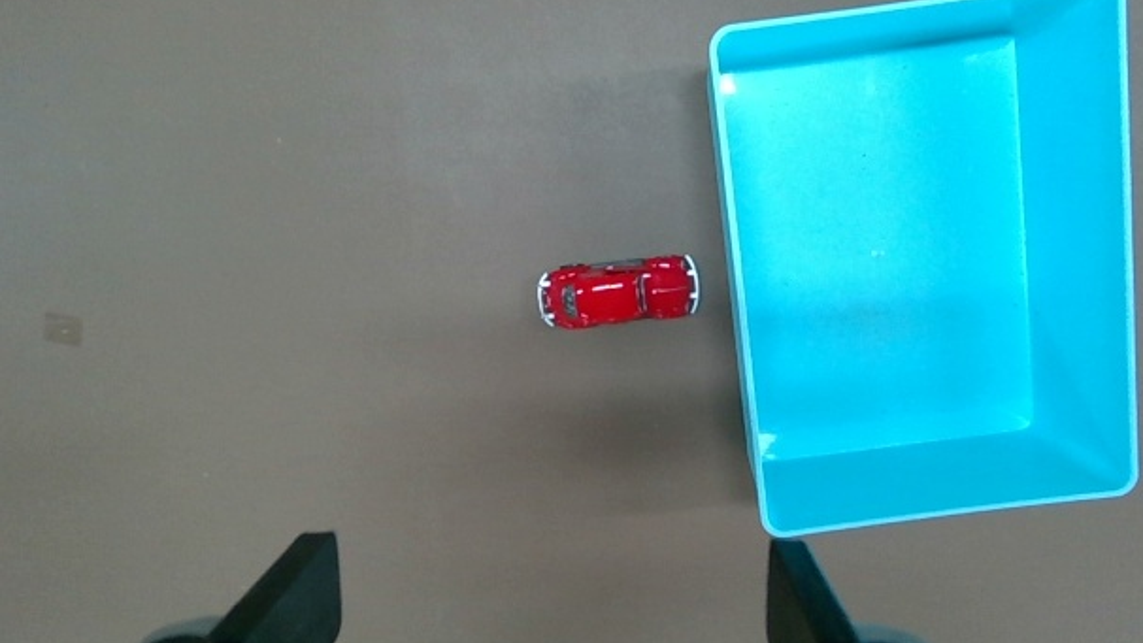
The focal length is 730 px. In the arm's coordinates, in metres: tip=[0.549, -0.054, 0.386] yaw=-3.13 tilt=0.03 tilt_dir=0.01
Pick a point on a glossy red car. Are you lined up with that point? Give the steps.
Glossy red car: pixel (579, 296)
Going straight down, the gripper lands at: (601, 320)
Error right in the image ≈ -0.014 m
Error up in the image ≈ 0.017 m
Image right, in the arm's axes = (cos(yaw), sin(yaw)) = (cos(-3.13), sin(-3.13)) = (-1.000, -0.012)
Image up, in the arm's axes = (-sin(yaw), cos(yaw)) = (0.012, -1.000)
Move = error right * image right + error up * image up = -0.014 * (-1.000, -0.012) + 0.017 * (0.012, -1.000) = (0.014, -0.017) m
Target = tip + move = (0.549, -0.054) + (0.014, -0.017) = (0.563, -0.071) m
Distance to move = sqrt(0.014^2 + (-0.017)^2) = 0.022 m
Lined up (within 0.02 m)? 0.022 >= 0.02, so no
